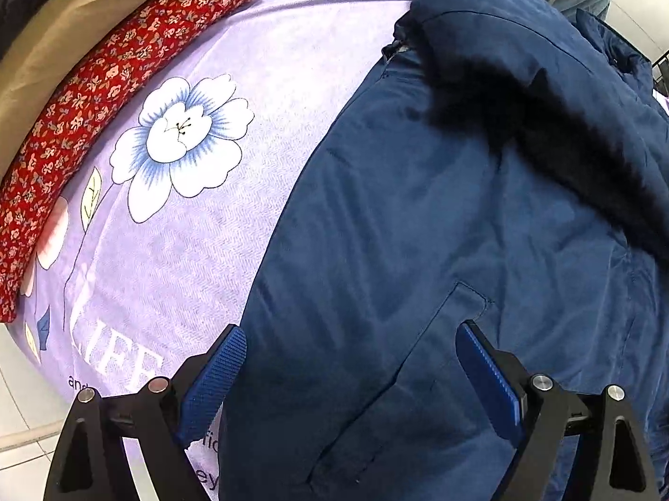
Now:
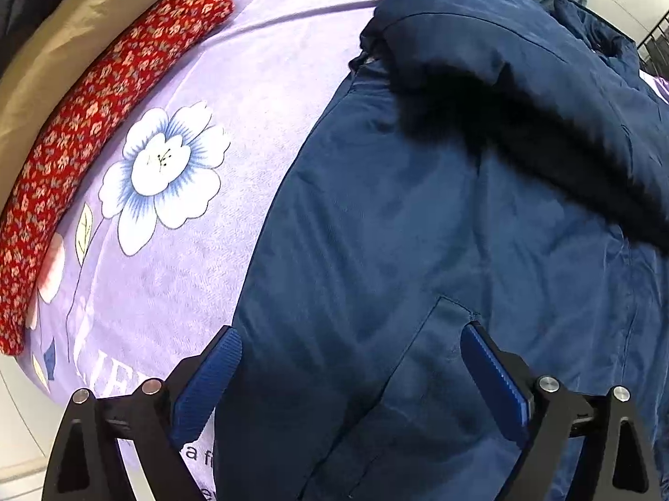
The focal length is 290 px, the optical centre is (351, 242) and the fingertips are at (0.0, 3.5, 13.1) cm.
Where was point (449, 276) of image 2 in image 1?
[467, 263]
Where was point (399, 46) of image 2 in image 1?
[439, 39]
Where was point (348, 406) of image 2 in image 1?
[360, 387]
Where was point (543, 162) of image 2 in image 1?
[560, 164]
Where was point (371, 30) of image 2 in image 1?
[408, 21]
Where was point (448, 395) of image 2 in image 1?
[456, 382]
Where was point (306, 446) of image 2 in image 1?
[315, 430]
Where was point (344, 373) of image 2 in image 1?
[362, 349]
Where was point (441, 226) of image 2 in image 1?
[461, 215]
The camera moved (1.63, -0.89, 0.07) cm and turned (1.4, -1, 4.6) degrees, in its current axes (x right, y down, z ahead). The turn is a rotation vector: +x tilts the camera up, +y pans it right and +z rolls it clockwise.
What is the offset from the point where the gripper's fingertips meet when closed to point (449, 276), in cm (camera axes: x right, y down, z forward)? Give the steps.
Same point in image 1: (467, 263)
Lens distortion: too large to triangulate
Estimated depth ~ 16.1 cm
Right of the camera ~ 5.7 cm
Down from the camera ~ 2.0 cm
From the fingertips = (right, down, depth) - fingertips = (5.7, 2.0, 16.1) - (0.0, 3.5, 13.1) = (5.7, -1.5, 3.0) cm
Between the fingers? no
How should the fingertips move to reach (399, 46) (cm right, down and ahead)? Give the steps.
Same point in image 1: (439, 39)
Lens distortion: too large to triangulate
Estimated depth ~ 14.5 cm
Right of the camera ~ 2.9 cm
Down from the camera ~ -11.9 cm
From the fingertips = (right, down, depth) - fingertips = (2.9, -11.9, 14.5) - (0.0, 3.5, 13.1) = (2.9, -15.4, 1.4) cm
Between the fingers? no
